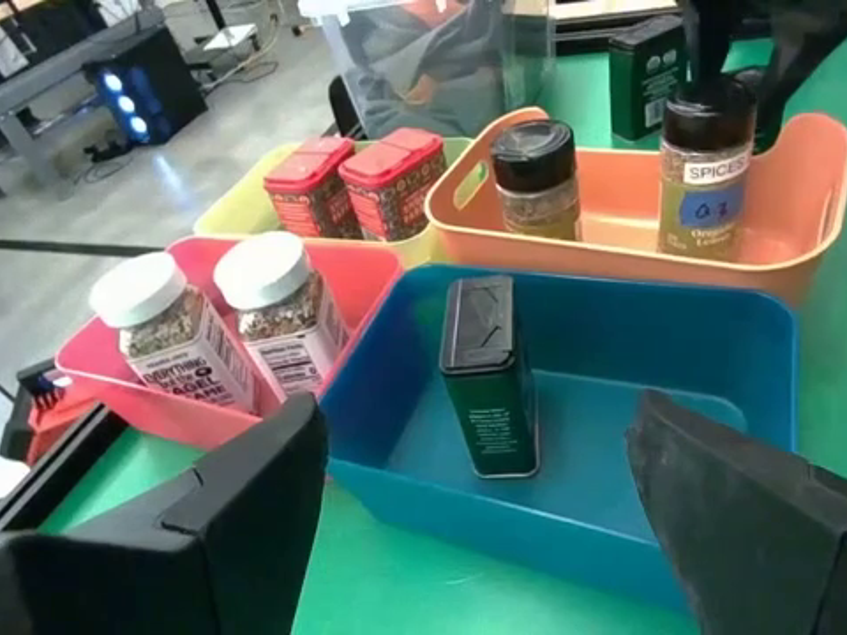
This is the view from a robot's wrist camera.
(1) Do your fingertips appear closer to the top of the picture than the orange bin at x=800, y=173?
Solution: no
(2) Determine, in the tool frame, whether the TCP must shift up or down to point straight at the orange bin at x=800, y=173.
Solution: up
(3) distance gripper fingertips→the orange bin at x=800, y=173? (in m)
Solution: 0.315 metres
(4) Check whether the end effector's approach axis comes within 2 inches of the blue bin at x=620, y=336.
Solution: no
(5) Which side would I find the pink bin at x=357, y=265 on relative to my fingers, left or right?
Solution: left
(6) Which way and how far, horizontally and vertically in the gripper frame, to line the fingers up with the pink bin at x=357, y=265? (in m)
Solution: 0.051 metres left, 0.031 metres down
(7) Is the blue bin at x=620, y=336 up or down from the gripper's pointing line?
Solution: down
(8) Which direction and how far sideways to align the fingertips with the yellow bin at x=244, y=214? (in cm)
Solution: 15.3 centimetres left
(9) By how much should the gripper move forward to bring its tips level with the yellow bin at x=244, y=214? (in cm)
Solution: 35.6 centimetres
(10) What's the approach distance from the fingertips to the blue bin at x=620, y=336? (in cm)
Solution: 17.2 centimetres
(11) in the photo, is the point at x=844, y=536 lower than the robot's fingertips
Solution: yes
